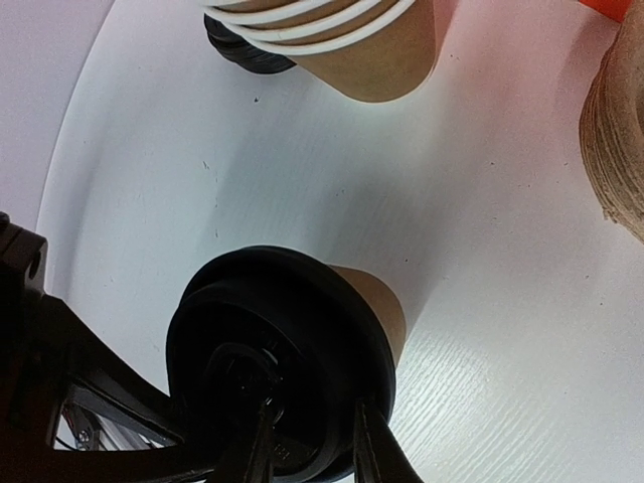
For the fingertips to be even with the brown paper cup located at (378, 69), the arm must advance 9.0cm.
To be aimed dead at the brown paper cup located at (378, 69), I should move in my camera view up.
Laterally, the brown paper cup located at (378, 69) lies away from the gripper tips by 2.9cm right.
